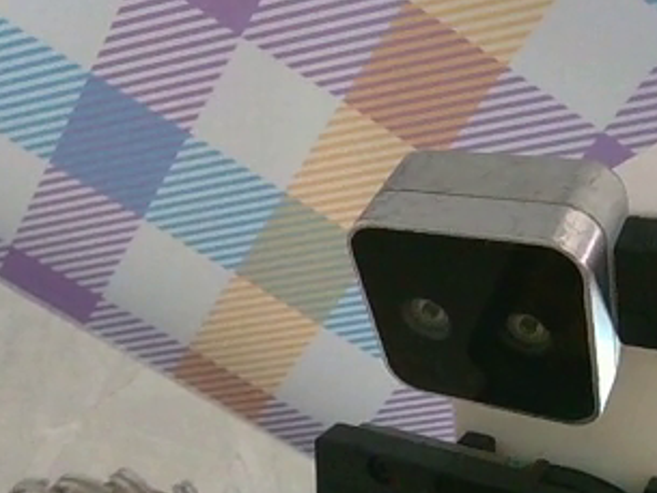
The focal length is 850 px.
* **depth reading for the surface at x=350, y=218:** 688 millimeters
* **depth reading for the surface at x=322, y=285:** 715 millimeters
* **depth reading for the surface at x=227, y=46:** 645 millimeters
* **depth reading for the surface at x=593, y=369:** 140 millimeters
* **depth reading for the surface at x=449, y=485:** 166 millimeters
